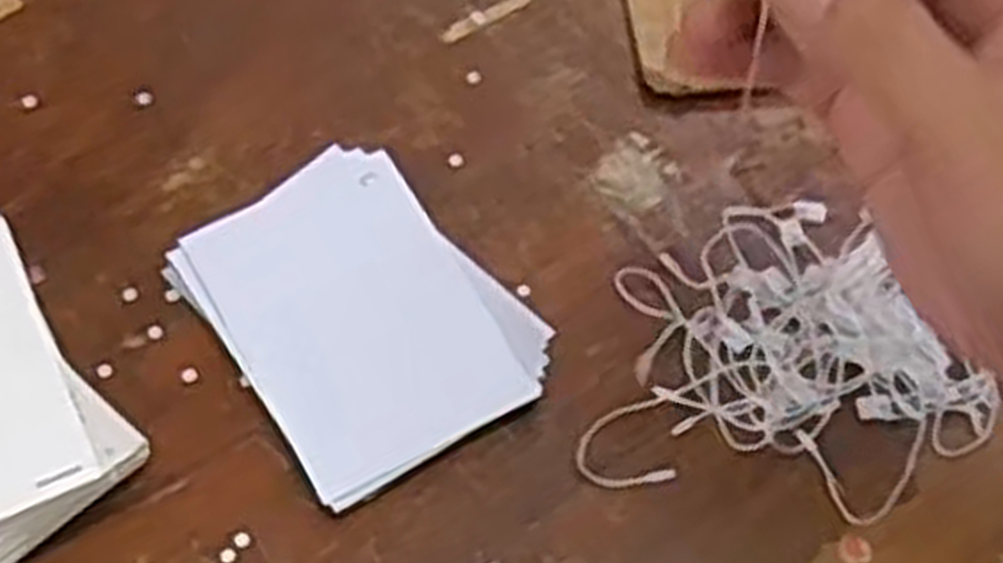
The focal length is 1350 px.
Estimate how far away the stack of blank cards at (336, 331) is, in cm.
41.0
